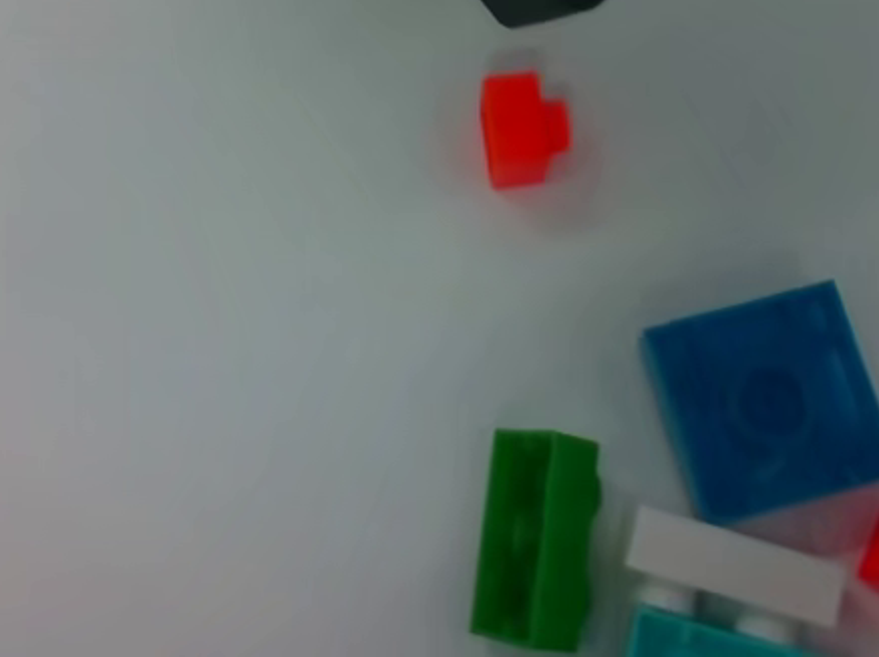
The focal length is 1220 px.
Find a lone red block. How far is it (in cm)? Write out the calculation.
Pixel: (523, 127)
Opposite edges: (520, 73), (531, 185)
Span in pixels = √((531 - 520)² + (185 - 73)²) = 113 px
Actual span ≈ 2.0 cm
Distance from the camera = focal length × actual span / span in pixels = 1220 × 2.0 / 113 = 21.6 cm
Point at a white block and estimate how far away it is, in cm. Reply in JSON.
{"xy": [735, 567], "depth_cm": 18.1}
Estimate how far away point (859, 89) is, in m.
0.215
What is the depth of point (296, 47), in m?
0.220
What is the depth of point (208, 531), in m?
0.198
